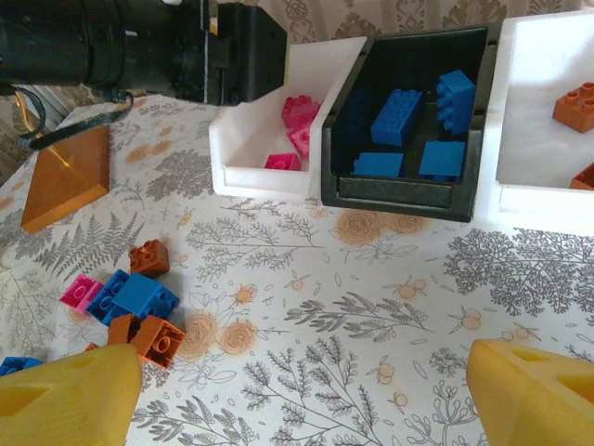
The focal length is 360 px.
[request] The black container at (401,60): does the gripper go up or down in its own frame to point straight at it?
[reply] up
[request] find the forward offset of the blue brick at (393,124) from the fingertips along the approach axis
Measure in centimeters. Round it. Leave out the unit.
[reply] 29
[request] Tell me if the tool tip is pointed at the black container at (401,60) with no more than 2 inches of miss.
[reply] No
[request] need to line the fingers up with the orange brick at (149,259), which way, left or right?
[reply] left
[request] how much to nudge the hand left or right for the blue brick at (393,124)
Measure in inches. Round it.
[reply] 4 to the right
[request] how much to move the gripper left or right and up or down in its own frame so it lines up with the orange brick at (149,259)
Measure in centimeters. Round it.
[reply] 14 to the left, 11 down
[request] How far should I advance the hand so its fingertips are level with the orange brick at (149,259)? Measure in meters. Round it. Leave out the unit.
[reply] 0.23
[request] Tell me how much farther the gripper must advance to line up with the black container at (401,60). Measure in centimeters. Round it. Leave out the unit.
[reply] 33
